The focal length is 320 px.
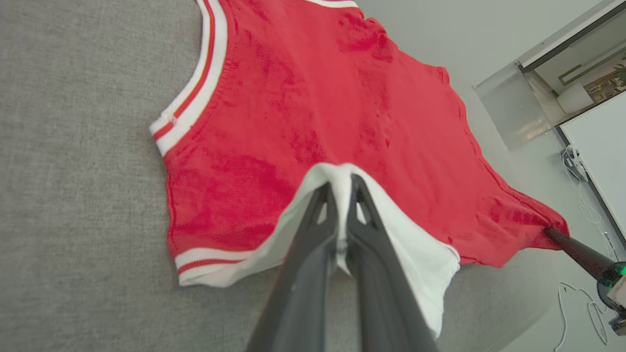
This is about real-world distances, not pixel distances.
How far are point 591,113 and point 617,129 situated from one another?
27.9cm

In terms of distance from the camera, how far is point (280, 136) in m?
0.21

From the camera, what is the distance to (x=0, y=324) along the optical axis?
115mm

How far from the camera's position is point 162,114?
0.583ft

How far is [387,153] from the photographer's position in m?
0.28

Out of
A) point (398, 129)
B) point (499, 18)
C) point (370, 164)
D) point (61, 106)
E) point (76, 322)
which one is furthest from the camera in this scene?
point (499, 18)

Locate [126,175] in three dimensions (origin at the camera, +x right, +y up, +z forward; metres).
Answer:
(-0.090, 0.001, 0.157)

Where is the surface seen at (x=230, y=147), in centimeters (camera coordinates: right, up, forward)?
(-4.8, 1.7, 18.8)

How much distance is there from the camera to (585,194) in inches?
104.19

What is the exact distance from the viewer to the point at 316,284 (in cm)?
6.9

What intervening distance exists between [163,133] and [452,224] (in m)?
0.28

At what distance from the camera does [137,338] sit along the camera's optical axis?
13.9cm

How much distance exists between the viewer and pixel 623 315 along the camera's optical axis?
25.1 cm

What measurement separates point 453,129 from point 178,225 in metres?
0.38

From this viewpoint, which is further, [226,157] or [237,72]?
[237,72]

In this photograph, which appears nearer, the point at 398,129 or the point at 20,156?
the point at 20,156

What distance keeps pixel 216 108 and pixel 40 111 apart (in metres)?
0.08

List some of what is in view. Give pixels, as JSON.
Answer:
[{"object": "sleeve", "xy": [408, 246]}]
